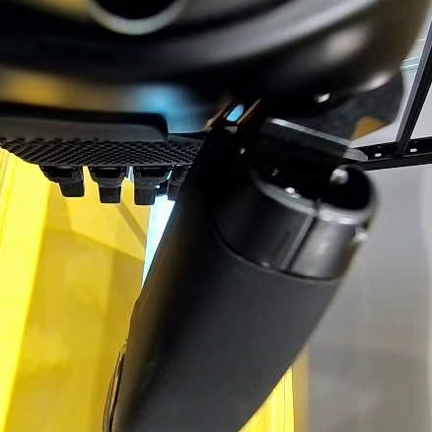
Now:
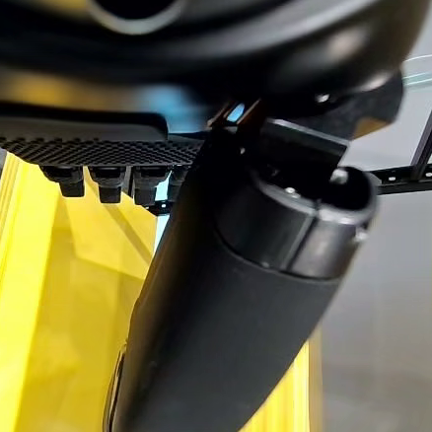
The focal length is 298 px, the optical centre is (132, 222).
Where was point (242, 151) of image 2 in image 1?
on the gripper
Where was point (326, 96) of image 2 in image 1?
on the gripper
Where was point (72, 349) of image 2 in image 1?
[66, 321]
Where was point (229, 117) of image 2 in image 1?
on the gripper
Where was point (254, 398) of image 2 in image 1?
on the gripper
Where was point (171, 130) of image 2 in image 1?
on the gripper
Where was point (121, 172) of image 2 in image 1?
on the gripper
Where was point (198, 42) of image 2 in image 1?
on the gripper
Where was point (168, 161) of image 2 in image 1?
on the gripper
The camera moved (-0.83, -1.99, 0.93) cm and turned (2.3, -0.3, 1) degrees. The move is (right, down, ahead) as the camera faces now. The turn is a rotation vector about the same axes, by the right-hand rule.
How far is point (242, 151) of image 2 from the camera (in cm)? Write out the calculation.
Match in image 1: it moves with the camera, so can't triangulate
Depth: about 6.0 cm
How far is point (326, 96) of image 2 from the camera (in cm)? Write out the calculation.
Match in image 1: it moves with the camera, so can't triangulate
Depth: about 5.4 cm
